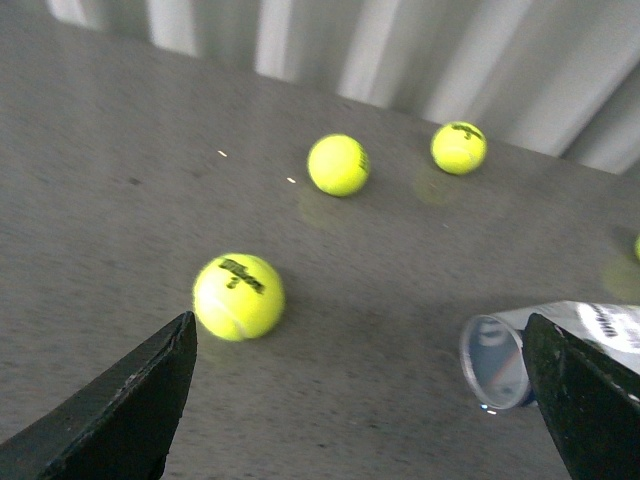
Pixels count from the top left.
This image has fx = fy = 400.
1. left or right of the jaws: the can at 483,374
Right
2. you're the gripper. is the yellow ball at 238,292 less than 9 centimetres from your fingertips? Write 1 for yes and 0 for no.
0
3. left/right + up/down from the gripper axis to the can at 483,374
Right by 13.9 centimetres / down by 20.9 centimetres
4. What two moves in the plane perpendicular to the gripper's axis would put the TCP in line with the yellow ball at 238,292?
Left by 6.7 centimetres / down by 10.5 centimetres
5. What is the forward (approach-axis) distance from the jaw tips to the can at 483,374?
17.3 centimetres
